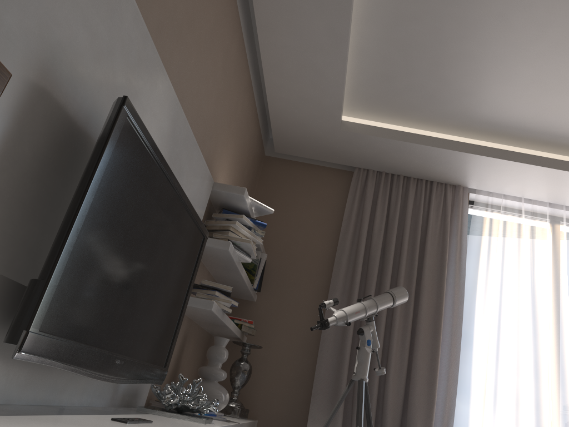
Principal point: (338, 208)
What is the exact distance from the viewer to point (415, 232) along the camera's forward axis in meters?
4.01

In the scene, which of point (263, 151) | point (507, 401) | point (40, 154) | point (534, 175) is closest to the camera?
point (40, 154)

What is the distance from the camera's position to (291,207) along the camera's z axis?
164 inches

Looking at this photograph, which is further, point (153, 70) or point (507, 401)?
point (507, 401)

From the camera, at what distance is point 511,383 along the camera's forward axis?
3.65 metres

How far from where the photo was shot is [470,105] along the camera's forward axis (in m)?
3.47

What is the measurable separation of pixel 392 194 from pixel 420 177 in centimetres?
29

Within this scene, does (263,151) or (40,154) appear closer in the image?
(40,154)

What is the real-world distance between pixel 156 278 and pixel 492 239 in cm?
297

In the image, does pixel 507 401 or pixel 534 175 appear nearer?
pixel 507 401

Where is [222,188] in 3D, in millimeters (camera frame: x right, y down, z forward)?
(-651, -115, 2750)

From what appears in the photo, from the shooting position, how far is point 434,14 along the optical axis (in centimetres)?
278

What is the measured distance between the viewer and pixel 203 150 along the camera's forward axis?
2.62 meters

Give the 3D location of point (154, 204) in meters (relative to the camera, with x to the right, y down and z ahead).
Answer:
(-0.62, -0.01, 1.64)

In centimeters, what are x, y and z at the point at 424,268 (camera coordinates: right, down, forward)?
(68, 47, 384)

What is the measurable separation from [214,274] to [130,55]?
1884 millimetres

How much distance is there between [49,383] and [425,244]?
296 centimetres

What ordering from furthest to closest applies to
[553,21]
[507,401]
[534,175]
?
1. [534,175]
2. [507,401]
3. [553,21]

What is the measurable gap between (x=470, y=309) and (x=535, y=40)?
80.2 inches

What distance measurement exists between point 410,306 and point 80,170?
2.78 m

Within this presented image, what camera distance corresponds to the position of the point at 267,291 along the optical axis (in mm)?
3876

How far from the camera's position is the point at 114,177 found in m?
1.33

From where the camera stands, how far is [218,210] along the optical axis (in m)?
3.05
